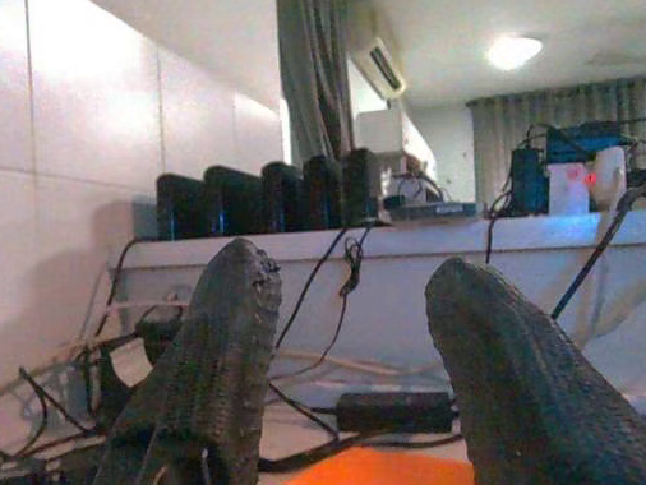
- Is it the spot at pixel 42,446 or the spot at pixel 249,295 that's closer to the camera?
1) the spot at pixel 42,446 2) the spot at pixel 249,295
- 2
- Please report the distance between the lens and the spot at pixel 545,184.
1) 1082 mm 2) 639 mm
- 2
- Would the spot at pixel 641,402 be more than 770 mm from the camera in this shot?
1) Yes 2) No
- 2
- How far is it from the spot at pixel 249,295 over to the spot at pixel 69,50?
1) 3872 mm 2) 800 mm 3) 1760 mm
- 2
- Depth estimate for the spot at pixel 69,50, please.
1) 1585 mm 2) 346 mm 3) 740 mm
- 3
